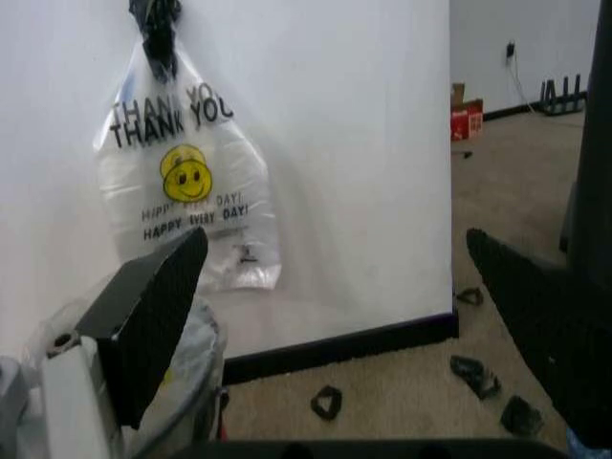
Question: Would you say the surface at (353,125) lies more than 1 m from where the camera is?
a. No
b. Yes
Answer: a.

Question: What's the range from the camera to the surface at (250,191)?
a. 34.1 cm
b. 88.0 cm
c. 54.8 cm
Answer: c.

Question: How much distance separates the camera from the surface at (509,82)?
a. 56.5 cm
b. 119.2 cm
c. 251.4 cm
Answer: c.

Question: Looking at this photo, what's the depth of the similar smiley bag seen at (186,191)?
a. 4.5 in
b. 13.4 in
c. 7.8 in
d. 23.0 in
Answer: d.

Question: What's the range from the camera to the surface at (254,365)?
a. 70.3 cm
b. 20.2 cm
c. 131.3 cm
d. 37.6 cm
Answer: a.

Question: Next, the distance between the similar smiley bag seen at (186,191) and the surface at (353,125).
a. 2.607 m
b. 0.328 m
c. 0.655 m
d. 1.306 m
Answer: b.

